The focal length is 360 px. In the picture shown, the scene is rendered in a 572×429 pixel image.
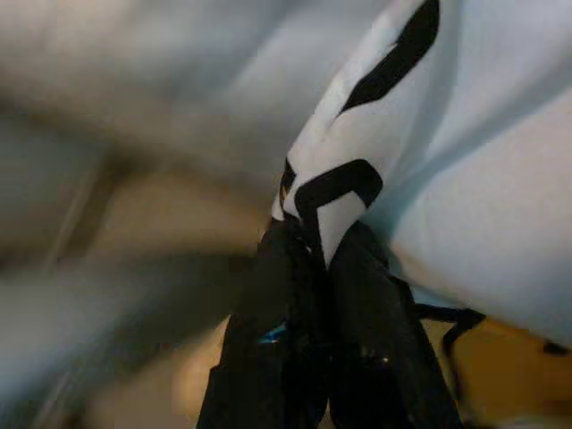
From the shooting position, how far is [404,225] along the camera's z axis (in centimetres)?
8.6

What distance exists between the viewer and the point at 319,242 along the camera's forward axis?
7.3 cm

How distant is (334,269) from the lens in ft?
0.227

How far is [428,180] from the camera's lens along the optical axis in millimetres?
83

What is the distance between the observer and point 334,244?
0.073 m

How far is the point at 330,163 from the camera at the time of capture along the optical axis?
0.070 m

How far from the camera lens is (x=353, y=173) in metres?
0.071
